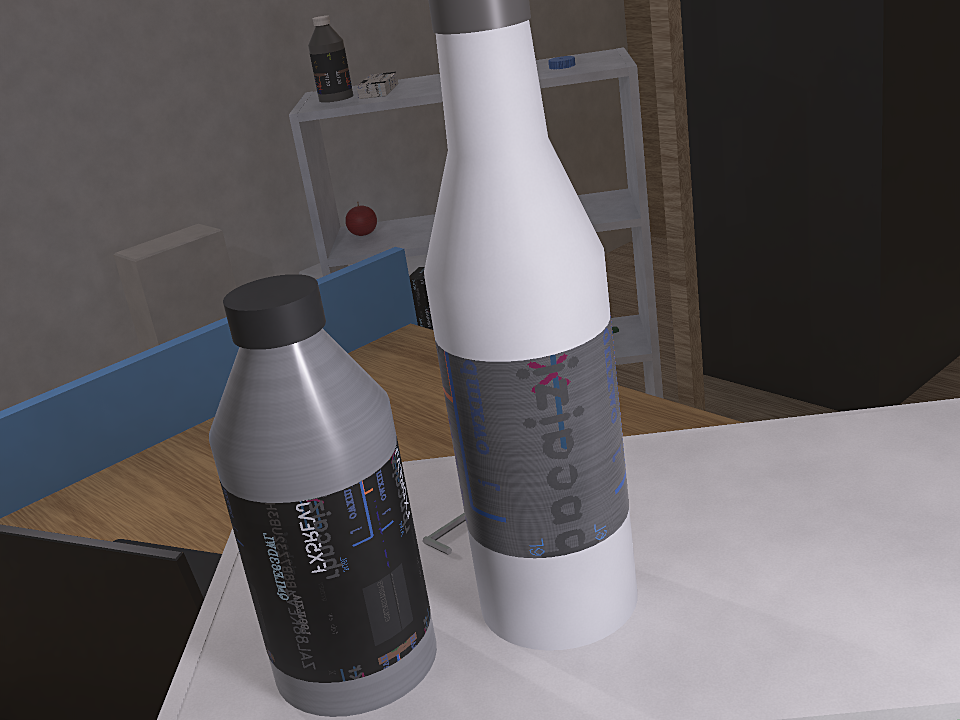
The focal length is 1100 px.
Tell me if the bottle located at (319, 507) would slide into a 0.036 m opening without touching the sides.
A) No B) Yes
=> A
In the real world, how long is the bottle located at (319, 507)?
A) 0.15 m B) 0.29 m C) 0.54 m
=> A
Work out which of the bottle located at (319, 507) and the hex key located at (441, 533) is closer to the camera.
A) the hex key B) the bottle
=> B
